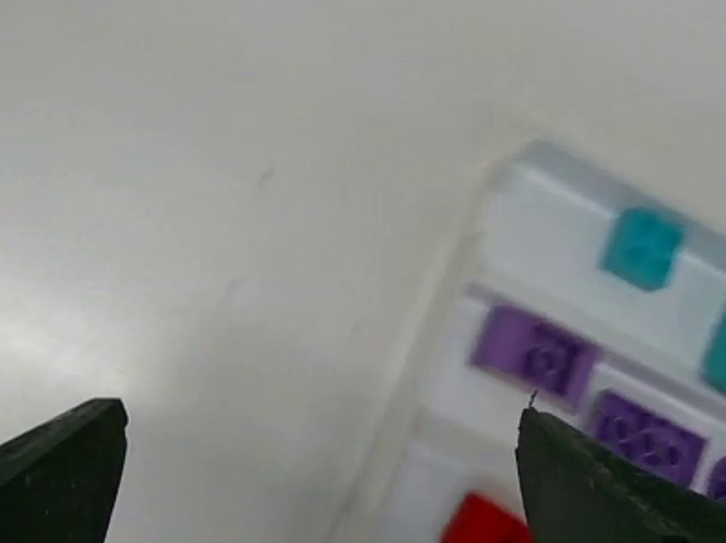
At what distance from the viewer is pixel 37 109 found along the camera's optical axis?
341 mm

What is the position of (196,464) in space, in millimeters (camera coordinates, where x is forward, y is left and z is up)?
(329, 78, -90)

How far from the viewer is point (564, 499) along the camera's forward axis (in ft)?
0.379

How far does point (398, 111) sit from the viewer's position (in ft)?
1.259

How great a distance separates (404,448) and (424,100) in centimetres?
18.0

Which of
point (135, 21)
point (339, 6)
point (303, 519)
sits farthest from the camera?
point (339, 6)

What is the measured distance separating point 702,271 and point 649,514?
360 mm

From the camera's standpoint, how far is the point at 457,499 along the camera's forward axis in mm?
353

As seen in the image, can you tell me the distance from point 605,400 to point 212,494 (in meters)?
0.197

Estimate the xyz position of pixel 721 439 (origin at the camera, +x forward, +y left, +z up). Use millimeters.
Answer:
(395, -198, -93)

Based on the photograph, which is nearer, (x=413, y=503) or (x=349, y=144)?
(x=413, y=503)

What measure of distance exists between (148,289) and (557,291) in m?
0.209

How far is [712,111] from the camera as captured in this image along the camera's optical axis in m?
0.431

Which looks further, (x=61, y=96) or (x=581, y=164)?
(x=581, y=164)

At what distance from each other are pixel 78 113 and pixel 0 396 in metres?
0.136

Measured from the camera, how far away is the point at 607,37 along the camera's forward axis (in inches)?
16.61

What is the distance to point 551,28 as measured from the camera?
1.359 feet

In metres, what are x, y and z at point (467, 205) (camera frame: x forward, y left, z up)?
(0.384, -0.054, 0.034)

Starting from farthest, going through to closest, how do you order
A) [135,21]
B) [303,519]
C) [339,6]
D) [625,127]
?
[625,127]
[339,6]
[135,21]
[303,519]

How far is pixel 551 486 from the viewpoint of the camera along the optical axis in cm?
12.3

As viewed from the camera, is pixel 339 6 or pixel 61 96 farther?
pixel 339 6

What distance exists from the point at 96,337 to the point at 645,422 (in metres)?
0.272

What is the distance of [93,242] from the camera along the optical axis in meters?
0.336
